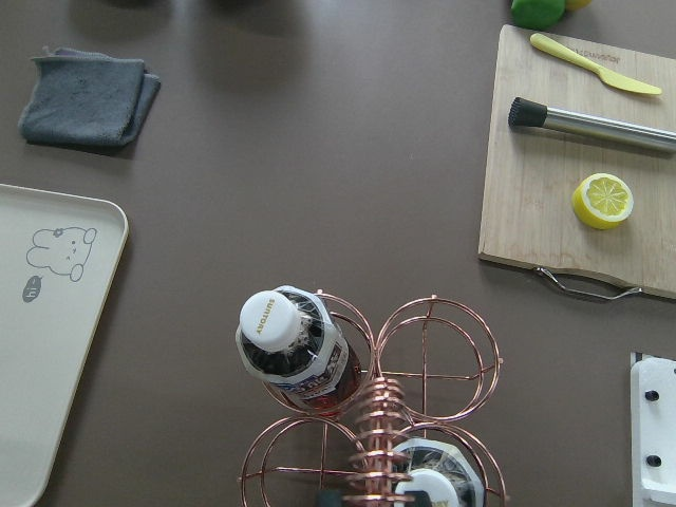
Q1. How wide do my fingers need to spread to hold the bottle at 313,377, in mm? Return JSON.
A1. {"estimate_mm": 63}

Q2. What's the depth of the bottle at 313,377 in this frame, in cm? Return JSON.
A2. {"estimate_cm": 33.1}

